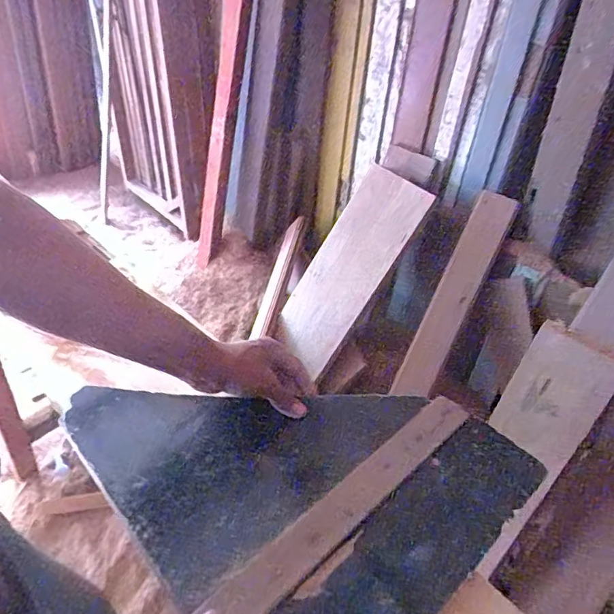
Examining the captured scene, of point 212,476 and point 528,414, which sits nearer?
point 212,476

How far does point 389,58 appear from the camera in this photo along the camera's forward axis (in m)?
1.143

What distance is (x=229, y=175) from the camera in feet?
5.098

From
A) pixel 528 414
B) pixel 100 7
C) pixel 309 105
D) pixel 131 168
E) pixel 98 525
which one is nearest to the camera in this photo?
pixel 528 414

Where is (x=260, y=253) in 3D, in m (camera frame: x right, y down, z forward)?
(-0.150, -0.172, 1.594)

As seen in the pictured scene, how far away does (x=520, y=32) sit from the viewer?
901 mm

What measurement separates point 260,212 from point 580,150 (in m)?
0.920

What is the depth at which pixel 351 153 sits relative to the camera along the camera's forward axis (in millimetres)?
1400

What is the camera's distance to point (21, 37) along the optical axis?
1886 mm

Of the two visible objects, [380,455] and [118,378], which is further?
[118,378]

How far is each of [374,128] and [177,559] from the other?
1.113 meters

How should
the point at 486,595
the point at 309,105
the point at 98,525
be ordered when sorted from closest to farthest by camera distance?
the point at 486,595, the point at 98,525, the point at 309,105

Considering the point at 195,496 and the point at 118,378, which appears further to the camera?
the point at 118,378

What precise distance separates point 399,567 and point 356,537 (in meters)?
0.044

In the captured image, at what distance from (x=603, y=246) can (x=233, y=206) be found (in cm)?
103.7

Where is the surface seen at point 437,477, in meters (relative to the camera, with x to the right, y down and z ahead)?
(0.132, 0.173, 0.502)

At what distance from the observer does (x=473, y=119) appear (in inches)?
41.92

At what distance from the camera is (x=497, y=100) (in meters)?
1.008

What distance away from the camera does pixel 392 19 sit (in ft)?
3.540

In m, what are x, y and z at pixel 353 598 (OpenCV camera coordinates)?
(0.040, 0.247, 0.421)

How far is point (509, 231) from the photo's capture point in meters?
1.114

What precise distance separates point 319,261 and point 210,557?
90.5 centimetres

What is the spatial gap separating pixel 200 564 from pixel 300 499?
0.350ft
